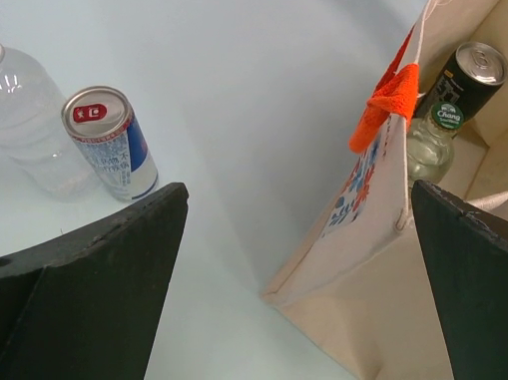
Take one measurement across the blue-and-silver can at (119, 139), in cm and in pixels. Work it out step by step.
Real size ≈ 4.9 cm
Edge pixels: (85, 157), (140, 129)
Size in the image = √((140 − 85)² + (157 − 129)²) = 62 px
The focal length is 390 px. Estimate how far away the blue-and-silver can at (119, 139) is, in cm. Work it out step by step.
Depth = focal length × real size / size in the image = 390 × 4.9 / 62 = 30.8 cm
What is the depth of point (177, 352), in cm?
34.8
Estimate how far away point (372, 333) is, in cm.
35.7
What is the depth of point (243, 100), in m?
0.497
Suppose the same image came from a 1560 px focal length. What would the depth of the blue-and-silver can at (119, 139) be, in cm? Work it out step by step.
Depth = focal length × real size / size in the image = 1560 × 4.9 / 62 = 123.3 cm
